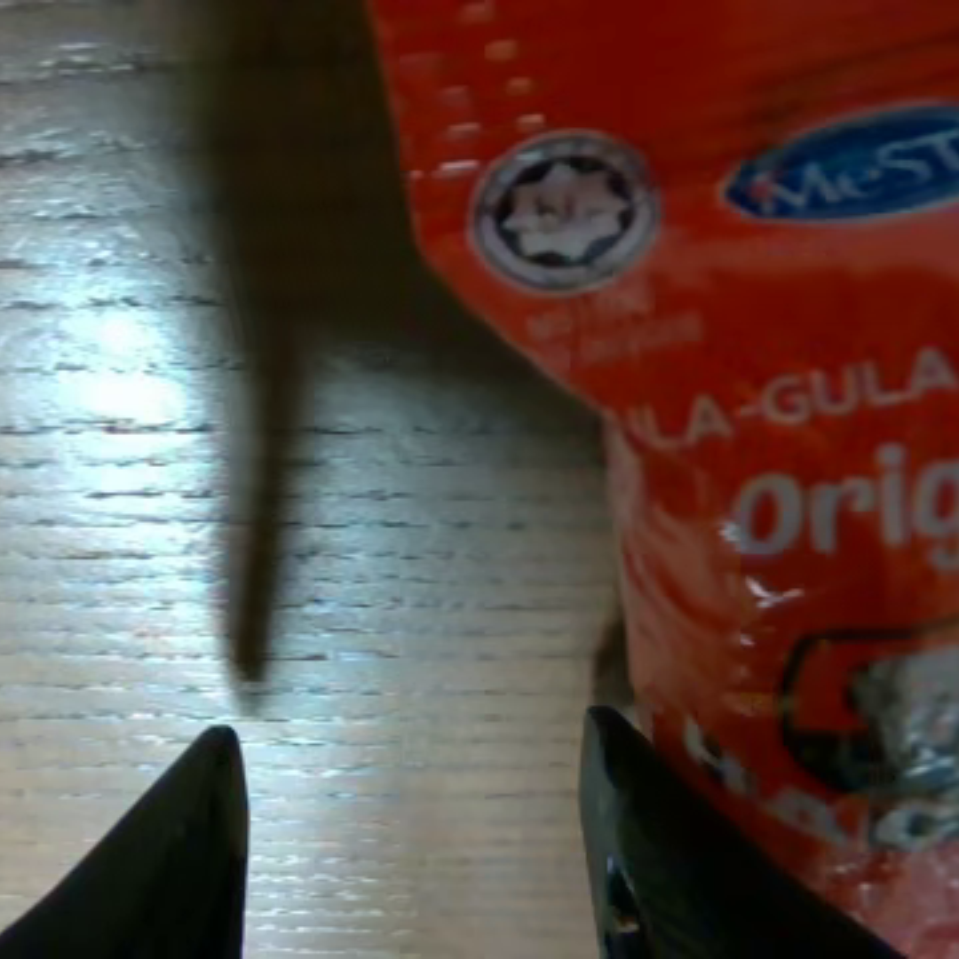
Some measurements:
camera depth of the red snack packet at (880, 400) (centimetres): 6.0
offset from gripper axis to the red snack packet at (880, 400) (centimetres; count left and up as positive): [-3.5, 5.1]
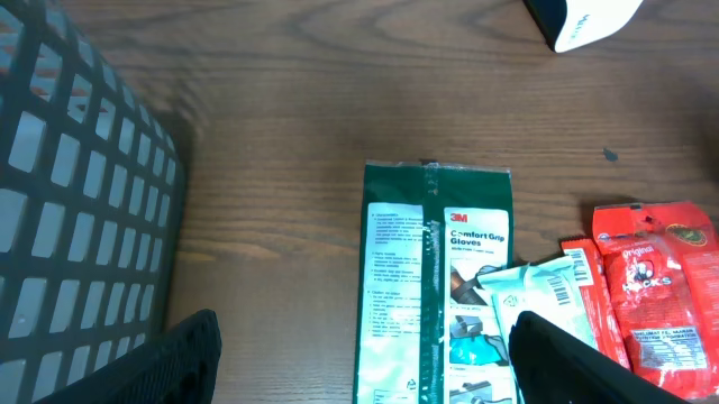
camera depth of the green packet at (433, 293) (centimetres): 31.3
